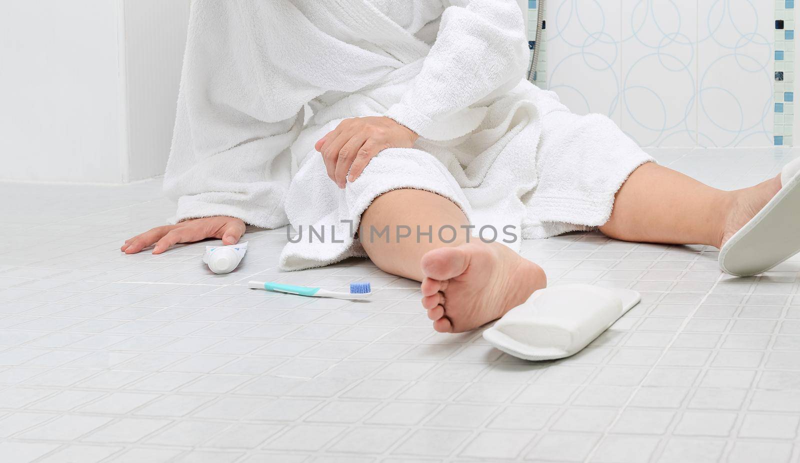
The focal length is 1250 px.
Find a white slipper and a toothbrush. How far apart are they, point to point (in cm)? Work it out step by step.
White slipper: at (558, 321), depth: about 155.5 cm
Toothbrush: at (315, 293), depth: about 187.5 cm
Offset in the image plane: about 32.4 cm
Depth offset = 187.5 - 155.5 = 32.0 cm
Total distance = sqrt(offset in the image plane^2 + depth offset^2) = sqrt(32.4^2 + 32.0^2) = 45.5 cm
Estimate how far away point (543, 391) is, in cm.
146.7
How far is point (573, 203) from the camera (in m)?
2.21
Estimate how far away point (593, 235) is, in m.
2.27
